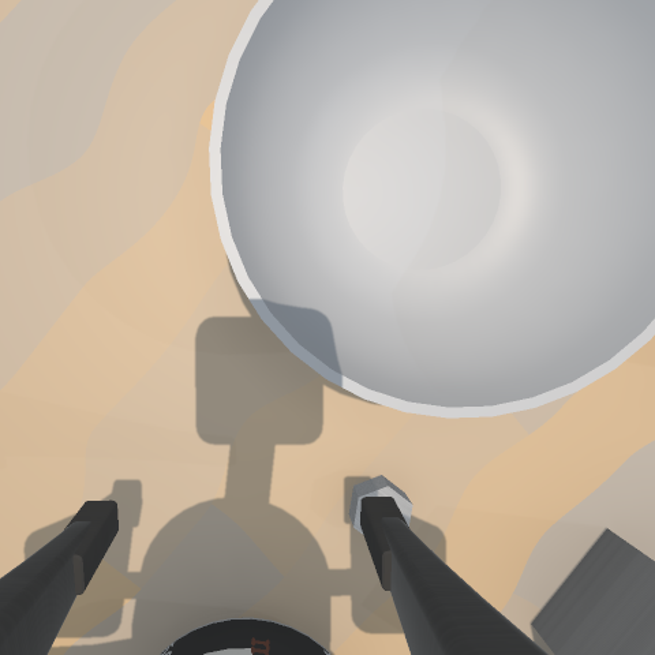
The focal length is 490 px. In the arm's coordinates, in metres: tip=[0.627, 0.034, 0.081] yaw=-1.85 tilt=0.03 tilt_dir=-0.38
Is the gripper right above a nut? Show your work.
Nut: pixel (378, 489)
Where the gripper would land: (244, 471)
Gap right in the image ≈ 0.048 m
Gap up in the image ≈ -0.004 m
Image right, in the arm's axes = (cos(yaw), sin(yaw)) = (cos(-1.85), sin(-1.85)) = (-0.276, -0.961)
Image up, in the arm's axes = (-sin(yaw), cos(yaw)) = (0.961, -0.276)
Move = gap right × image right + gap up × image up = 0.048 × (-0.276, -0.961) + (-0.004) × (0.961, -0.276) = (-0.017, -0.045) m
New position = tip + move = (0.627, 0.034) + (-0.017, -0.045) = (0.610, -0.011) m
Distance to move = √((-0.017)² + (-0.045)²) = 0.048 m
Lined up (within 0.02 m)? 0.048 ≥ 0.02, so no
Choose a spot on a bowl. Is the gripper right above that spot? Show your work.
Bowl: pixel (470, 188)
Where the gripper would land: (244, 471)
Gap right in the image ≈ 0.080 m
Gap up in the image ≈ 0.099 m
Image right, in the arm's axes = (cos(yaw), sin(yaw)) = (cos(-1.85), sin(-1.85)) = (-0.276, -0.961)
Image up, in the arm's axes = (-sin(yaw), cos(yaw)) = (0.961, -0.276)
Move = gap right × image right + gap up × image up = 0.080 × (-0.276, -0.961) + 0.099 × (0.961, -0.276) = (0.073, -0.104) m
New position = tip + move = (0.627, 0.034) + (0.073, -0.104) = (0.700, -0.070) m
Distance to move = √(0.073² + (-0.104)²) = 0.127 m
Lined up (within 0.02 m)? 0.127 ≥ 0.02, so no
